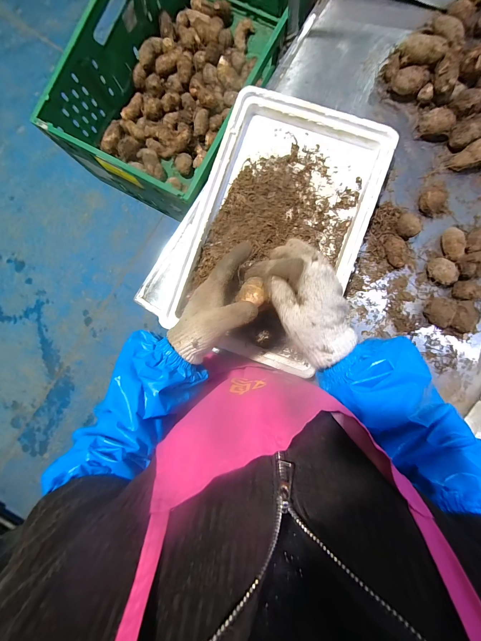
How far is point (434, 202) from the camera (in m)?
0.461
